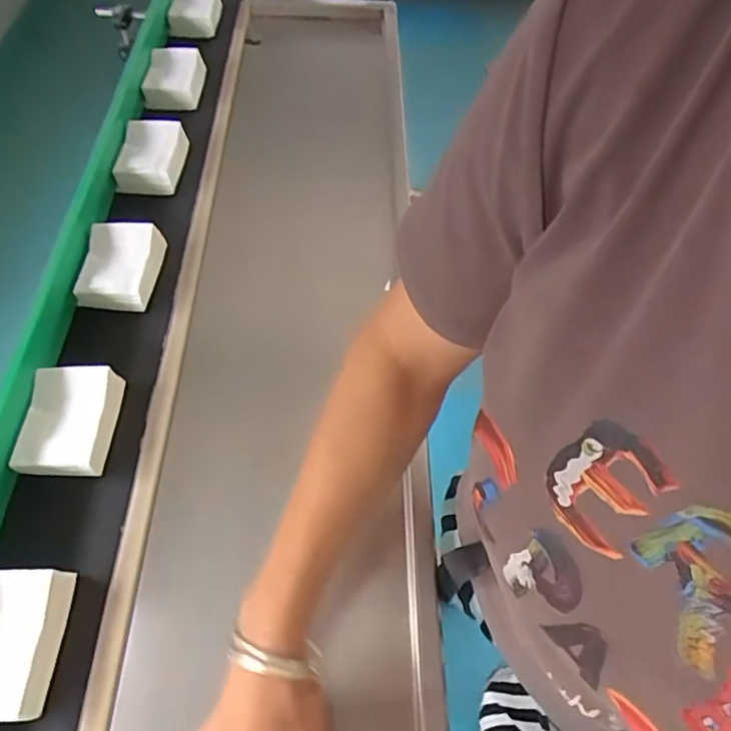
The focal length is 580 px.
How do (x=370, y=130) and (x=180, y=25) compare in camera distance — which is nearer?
(x=180, y=25)

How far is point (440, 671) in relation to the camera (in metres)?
0.464

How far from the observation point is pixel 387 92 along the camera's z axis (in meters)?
1.127

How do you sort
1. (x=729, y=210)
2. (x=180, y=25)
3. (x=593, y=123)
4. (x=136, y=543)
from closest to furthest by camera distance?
1. (x=729, y=210)
2. (x=593, y=123)
3. (x=136, y=543)
4. (x=180, y=25)

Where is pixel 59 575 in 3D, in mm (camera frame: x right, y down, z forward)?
(-247, 169, 470)

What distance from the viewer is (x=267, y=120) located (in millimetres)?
998

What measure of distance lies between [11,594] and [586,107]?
501 millimetres

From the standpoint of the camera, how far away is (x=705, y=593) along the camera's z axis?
192 millimetres

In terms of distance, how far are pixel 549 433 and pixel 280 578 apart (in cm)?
21.6

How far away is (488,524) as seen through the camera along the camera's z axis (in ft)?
0.839

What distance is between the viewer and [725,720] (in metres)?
0.194

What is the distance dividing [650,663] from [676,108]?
0.188m

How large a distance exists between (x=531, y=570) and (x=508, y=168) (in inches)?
6.38

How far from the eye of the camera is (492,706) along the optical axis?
101.3 centimetres

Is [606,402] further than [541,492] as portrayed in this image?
No

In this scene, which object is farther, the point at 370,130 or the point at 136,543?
the point at 370,130

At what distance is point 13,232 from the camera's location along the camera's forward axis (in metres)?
1.413

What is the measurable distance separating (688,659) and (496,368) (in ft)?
0.403

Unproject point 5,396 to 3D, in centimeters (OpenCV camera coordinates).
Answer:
(-32.2, 2.7, 52.1)

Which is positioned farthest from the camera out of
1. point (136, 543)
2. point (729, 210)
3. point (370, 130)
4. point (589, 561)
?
point (370, 130)

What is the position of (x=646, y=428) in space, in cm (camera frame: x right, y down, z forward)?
(9.5, 2.1, 19.7)

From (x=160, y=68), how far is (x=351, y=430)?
703 millimetres

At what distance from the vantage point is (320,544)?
1.235 ft
